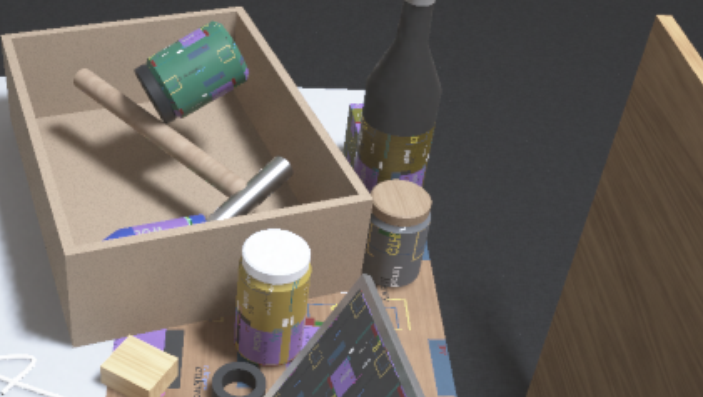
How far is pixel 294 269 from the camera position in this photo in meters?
0.882

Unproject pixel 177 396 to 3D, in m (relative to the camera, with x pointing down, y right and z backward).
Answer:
(0.182, -0.160, -0.912)

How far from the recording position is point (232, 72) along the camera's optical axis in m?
1.070

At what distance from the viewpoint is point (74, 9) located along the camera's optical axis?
2.698 m

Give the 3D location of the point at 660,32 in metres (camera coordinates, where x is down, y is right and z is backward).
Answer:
(-0.212, 0.391, -1.326)

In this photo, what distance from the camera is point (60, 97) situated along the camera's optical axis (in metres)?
1.214

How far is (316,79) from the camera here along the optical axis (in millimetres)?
2547

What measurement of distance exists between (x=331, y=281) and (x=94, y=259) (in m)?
0.258

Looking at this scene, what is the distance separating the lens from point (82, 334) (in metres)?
0.934

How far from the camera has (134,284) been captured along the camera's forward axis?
0.921m

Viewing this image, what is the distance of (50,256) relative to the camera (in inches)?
39.35

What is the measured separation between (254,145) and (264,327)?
36.1cm
